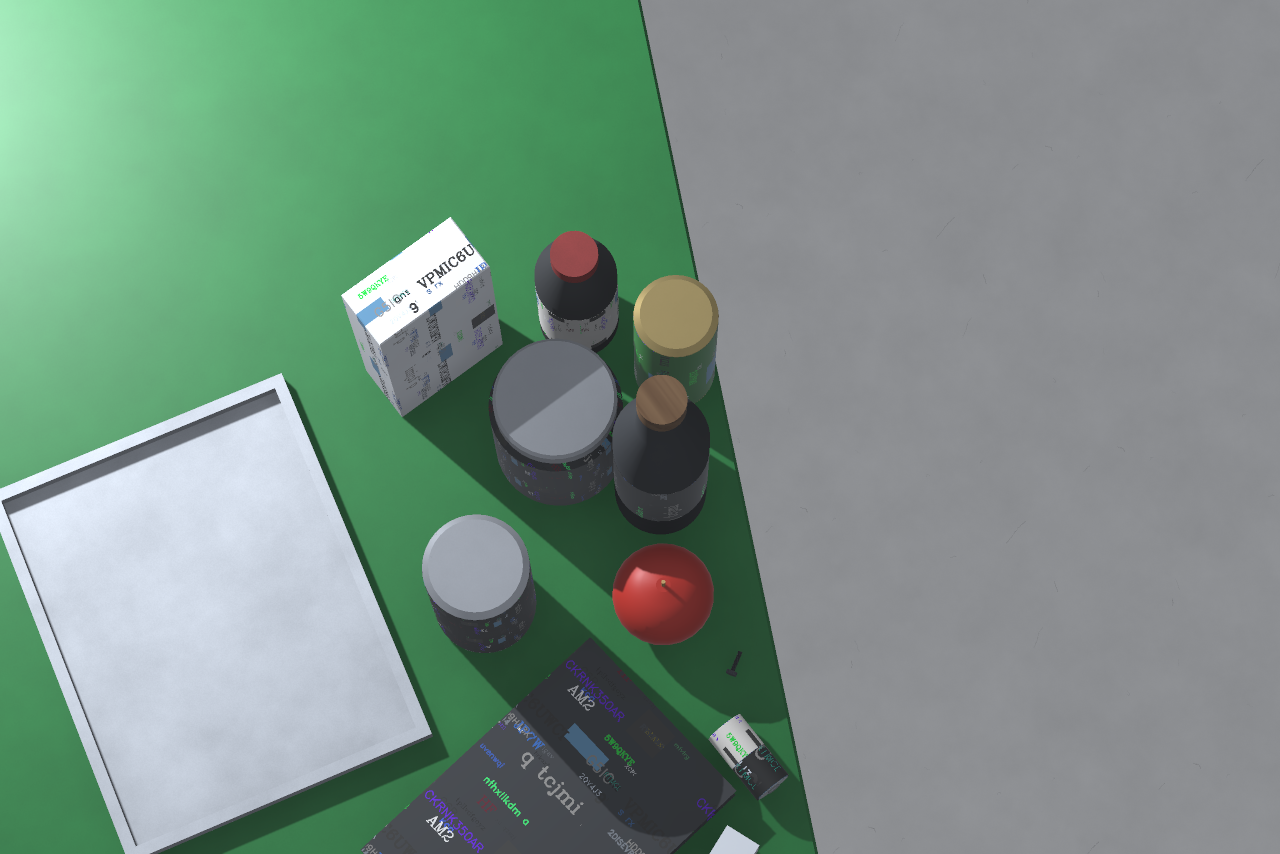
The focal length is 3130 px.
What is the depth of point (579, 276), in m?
1.935
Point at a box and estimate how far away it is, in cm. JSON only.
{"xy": [425, 316], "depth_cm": 190.3}
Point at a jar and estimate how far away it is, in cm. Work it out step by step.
Position in the image: (555, 421)
Edge pixels: (491, 422), (614, 422)
Span in the image = 614 - 491 = 123 px
Physical span ≈ 7.6 cm
Distance = focal length * physical span / span in the image = 3130 * 7.6 / 123 = 193.4 cm
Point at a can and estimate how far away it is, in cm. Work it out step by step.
Position in the image: (480, 583)
Edge pixels: (429, 596), (530, 571)
Span in the image = sqrt((530 - 429)^2 + (596 - 571)^2) = 104 px
Physical span ≈ 6.3 cm
Distance = focal length * physical span / span in the image = 3130 * 6.3 / 104 = 189.6 cm
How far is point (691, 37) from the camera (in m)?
2.794
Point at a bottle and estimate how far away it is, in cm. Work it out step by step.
Position in the image: (661, 457)
Edge pixels: (613, 455), (708, 455)
Span in the image = 708 - 613 = 95 px
Physical span ≈ 5.8 cm
Distance = focal length * physical span / span in the image = 3130 * 5.8 / 95 = 191.1 cm
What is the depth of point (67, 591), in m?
2.029
